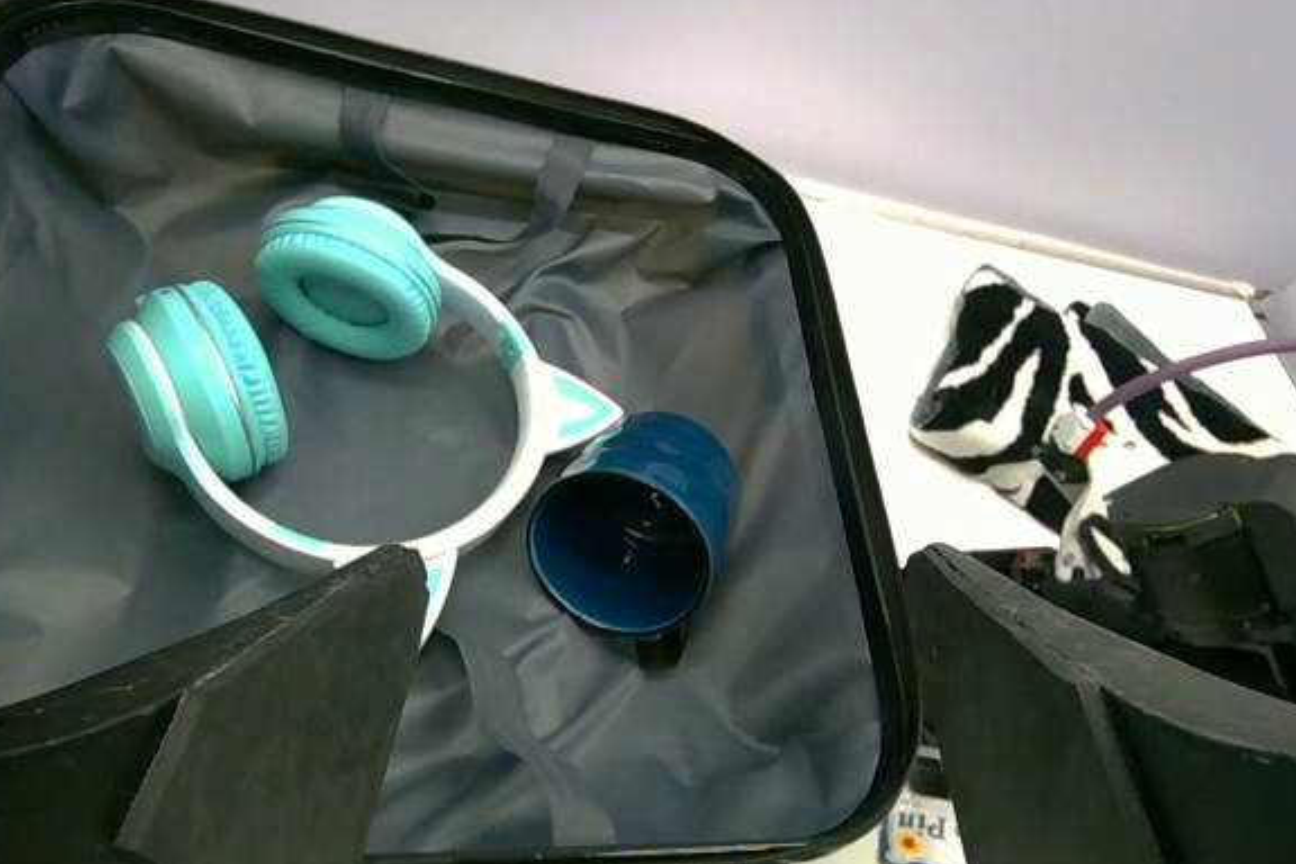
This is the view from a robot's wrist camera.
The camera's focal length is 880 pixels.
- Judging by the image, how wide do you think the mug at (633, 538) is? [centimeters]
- roughly 8.7 cm
